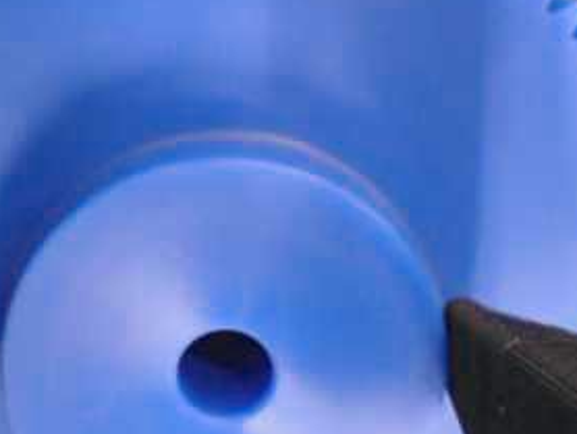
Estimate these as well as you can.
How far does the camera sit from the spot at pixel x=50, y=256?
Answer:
Somewhere near 159mm.
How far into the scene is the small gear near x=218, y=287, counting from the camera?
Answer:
The camera is 162mm from the small gear near x=218, y=287.
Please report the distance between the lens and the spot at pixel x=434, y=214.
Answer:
Around 169mm.
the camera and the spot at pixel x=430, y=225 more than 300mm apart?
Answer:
No
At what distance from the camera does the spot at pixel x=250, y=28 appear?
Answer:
161mm or so.
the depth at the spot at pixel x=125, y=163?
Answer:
161mm.
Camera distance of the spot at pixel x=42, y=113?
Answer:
163mm, roughly.
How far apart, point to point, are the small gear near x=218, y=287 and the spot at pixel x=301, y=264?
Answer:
About 11mm.
